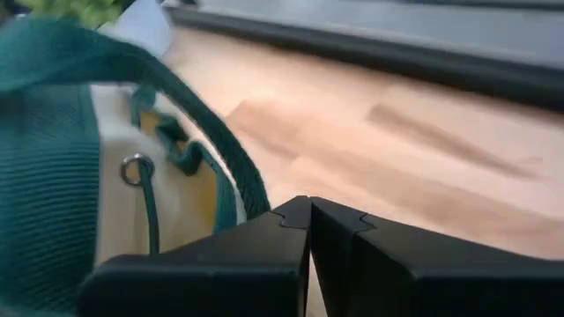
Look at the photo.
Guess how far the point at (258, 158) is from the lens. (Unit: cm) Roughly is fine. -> Approximately 23 cm
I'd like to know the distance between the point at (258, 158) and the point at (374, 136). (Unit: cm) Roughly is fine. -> Approximately 9 cm
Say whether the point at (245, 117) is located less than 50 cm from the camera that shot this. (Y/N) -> Y
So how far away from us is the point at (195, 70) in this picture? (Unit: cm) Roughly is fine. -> Approximately 34 cm
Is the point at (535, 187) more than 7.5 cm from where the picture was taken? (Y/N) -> Y
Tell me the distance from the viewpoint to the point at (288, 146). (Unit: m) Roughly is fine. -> Approximately 0.22 m
